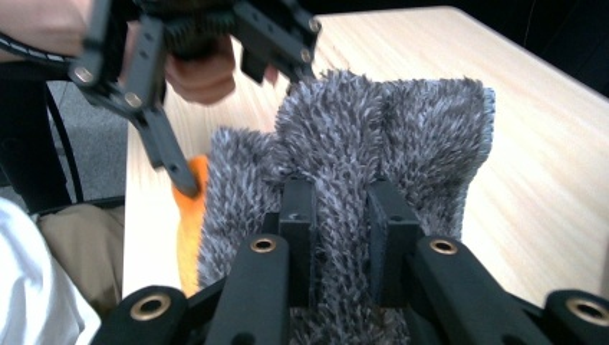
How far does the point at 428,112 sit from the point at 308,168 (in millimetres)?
38

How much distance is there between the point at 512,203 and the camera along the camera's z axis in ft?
0.949

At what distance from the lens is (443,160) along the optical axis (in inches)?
3.66

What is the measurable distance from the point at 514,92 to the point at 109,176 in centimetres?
122.9

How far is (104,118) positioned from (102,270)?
1.276 meters

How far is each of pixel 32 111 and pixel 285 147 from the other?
44.9 cm

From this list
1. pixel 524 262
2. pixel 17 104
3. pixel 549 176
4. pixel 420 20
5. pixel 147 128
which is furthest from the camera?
pixel 420 20

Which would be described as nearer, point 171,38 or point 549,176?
point 171,38

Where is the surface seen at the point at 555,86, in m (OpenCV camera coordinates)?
(0.358, -0.123, 0.440)

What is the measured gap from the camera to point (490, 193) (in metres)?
0.296

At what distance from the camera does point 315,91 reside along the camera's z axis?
0.087 m

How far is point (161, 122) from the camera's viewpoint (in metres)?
0.139

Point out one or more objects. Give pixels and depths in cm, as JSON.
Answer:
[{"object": "grey cloth", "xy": [374, 144], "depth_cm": 8.9}]

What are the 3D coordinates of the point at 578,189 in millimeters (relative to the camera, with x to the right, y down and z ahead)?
(272, 15, 307)

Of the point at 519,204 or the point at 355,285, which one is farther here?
the point at 519,204

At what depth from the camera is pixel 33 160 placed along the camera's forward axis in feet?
1.417

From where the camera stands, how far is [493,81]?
0.440 m

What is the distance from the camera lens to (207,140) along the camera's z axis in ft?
1.053
